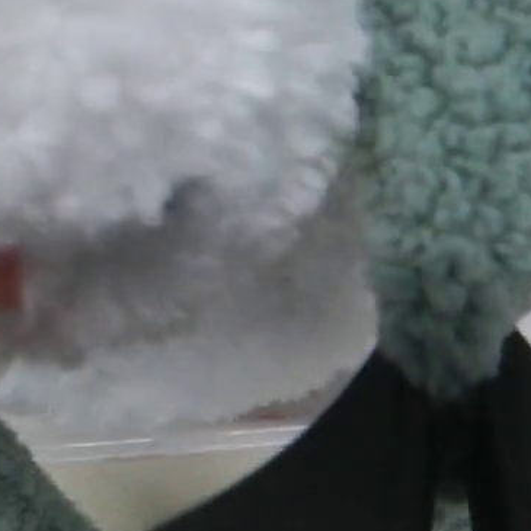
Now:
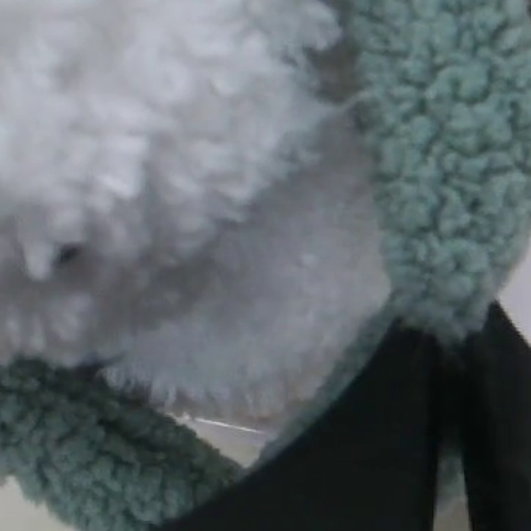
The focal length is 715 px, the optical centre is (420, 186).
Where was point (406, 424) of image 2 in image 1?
on the gripper
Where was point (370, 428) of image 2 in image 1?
on the gripper
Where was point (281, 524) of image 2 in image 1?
on the gripper
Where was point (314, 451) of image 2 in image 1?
on the gripper
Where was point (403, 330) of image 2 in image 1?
on the gripper
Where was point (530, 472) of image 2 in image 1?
on the gripper
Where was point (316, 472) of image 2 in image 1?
on the gripper
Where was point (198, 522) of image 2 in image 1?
on the gripper
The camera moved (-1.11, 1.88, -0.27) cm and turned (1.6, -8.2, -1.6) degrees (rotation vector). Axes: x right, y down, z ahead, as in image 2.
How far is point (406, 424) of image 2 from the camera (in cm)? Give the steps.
Match in image 1: it moves with the camera, so can't triangulate
Estimated depth ≈ 7.8 cm
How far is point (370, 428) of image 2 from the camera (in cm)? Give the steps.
Match in image 1: it moves with the camera, so can't triangulate
Estimated depth ≈ 7.7 cm
